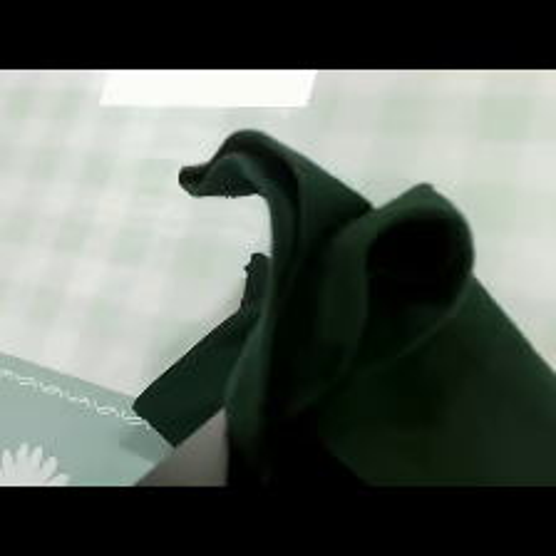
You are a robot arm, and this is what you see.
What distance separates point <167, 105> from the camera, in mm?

591

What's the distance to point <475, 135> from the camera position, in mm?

432

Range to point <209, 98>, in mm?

569

